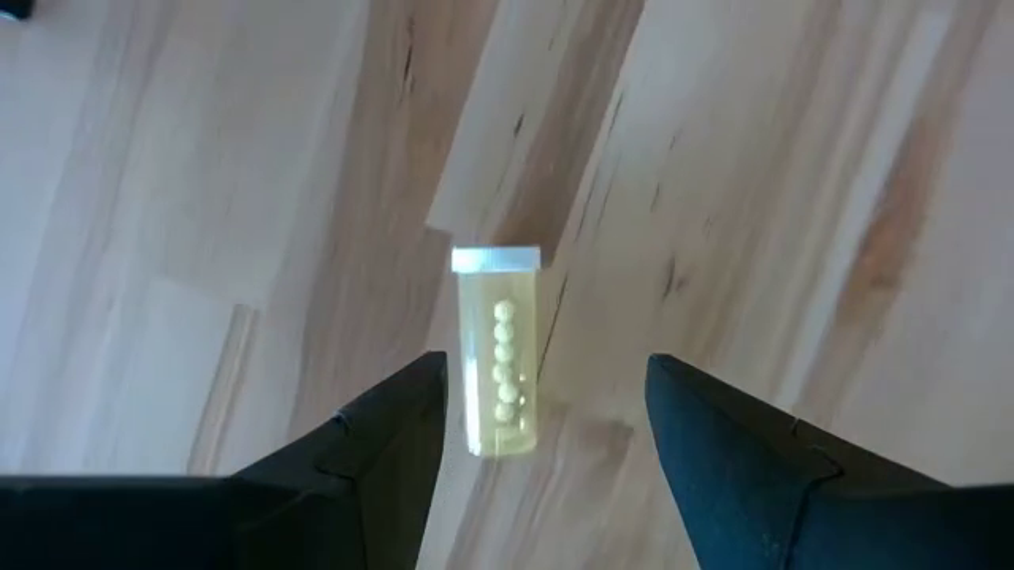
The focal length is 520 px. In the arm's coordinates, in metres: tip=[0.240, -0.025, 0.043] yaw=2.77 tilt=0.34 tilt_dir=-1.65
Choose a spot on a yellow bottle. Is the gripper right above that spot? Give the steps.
Yellow bottle: pixel (499, 355)
Where the gripper would land: (559, 345)
Offset right in the picture ~ -0.018 m
Offset up in the picture ~ -0.003 m
Picture right, in the arm's axes = (cos(yaw), sin(yaw)) = (cos(2.77), sin(2.77)) = (-0.932, 0.363)
Picture up, in the arm's axes = (-sin(yaw), cos(yaw)) = (-0.363, -0.932)
Move = offset right * picture right + offset up * picture up = -0.018 * (-0.932, 0.363) + (-0.003) * (-0.363, -0.932) = (0.018, -0.004) m
Target = tip + move = (0.240, -0.025) + (0.018, -0.004) = (0.258, -0.029) m
Distance to move = sqrt(0.018**2 + (-0.004)**2) = 0.018 m
Lined up (within 0.02 m)? 0.018 < 0.02, so yes
